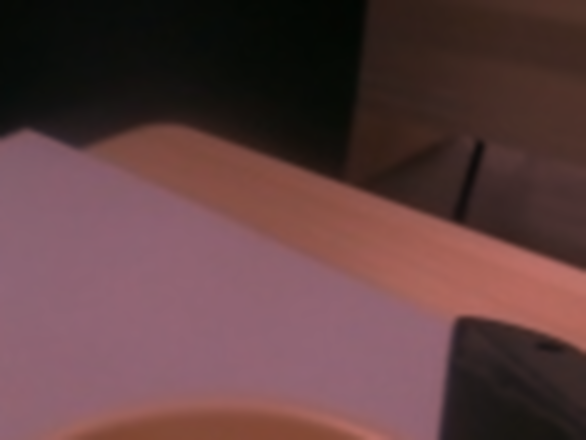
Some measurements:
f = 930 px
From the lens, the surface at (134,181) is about 18.7 inches away.
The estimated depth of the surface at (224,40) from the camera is 44.8 inches.
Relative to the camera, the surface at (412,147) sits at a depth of 85.9 inches.
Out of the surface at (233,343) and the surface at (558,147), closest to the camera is the surface at (233,343).
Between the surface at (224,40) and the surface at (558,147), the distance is 26.1 inches.
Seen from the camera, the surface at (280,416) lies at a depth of 6.1 inches.
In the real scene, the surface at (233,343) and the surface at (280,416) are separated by 7.5 inches, point to point.
